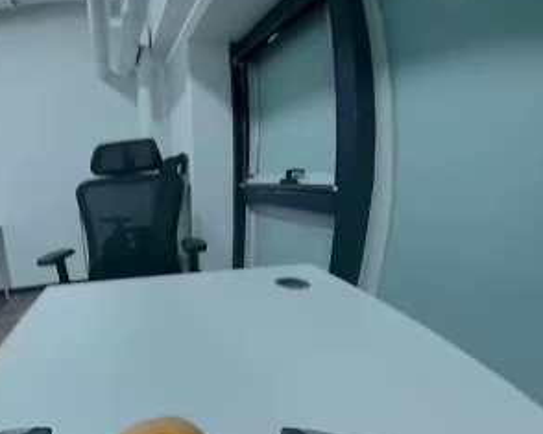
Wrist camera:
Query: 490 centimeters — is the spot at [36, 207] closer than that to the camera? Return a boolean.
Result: true
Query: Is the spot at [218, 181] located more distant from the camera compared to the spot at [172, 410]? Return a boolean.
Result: true
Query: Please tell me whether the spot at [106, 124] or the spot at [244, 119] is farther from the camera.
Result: the spot at [106, 124]
